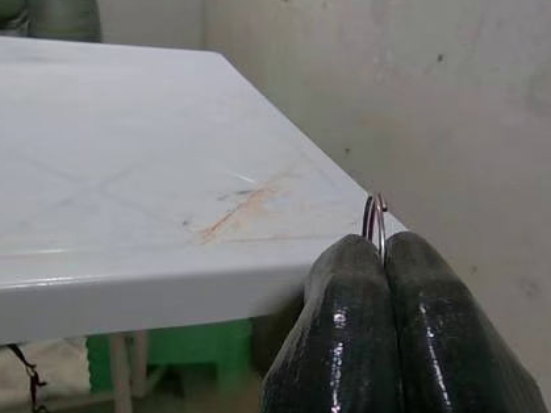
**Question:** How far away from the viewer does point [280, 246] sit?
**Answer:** 37.1 centimeters

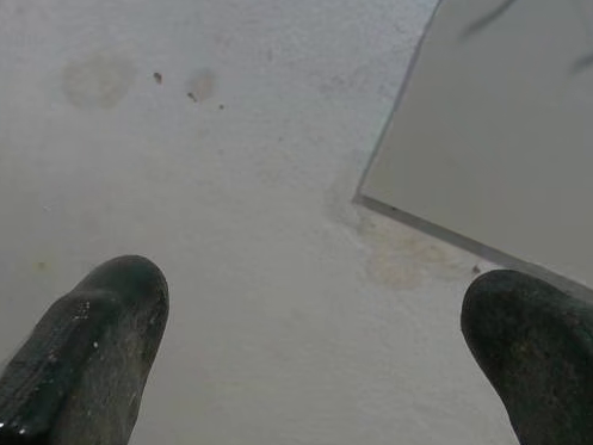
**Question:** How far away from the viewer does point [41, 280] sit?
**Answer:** 47.1 centimeters

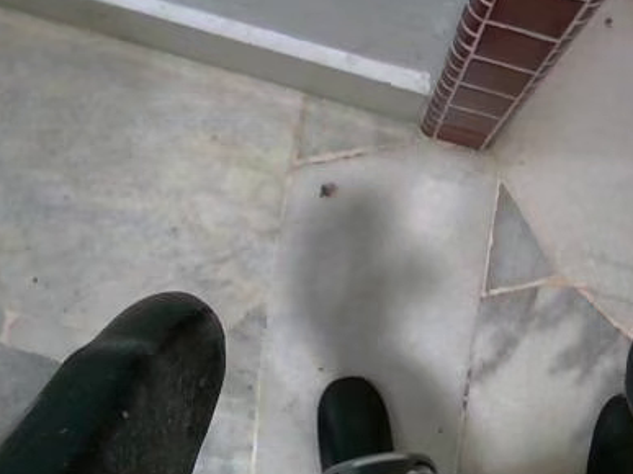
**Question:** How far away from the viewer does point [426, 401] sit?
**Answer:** 64.0 centimeters

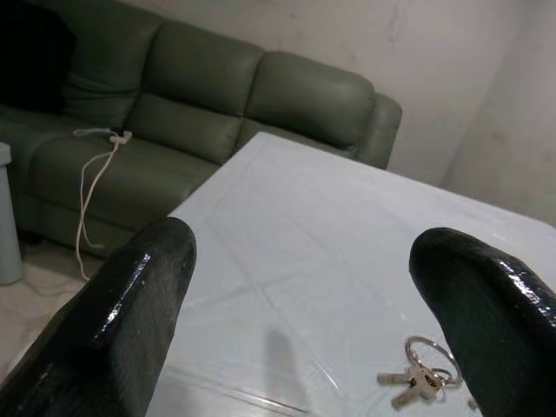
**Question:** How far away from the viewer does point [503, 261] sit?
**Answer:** 7.3 centimeters

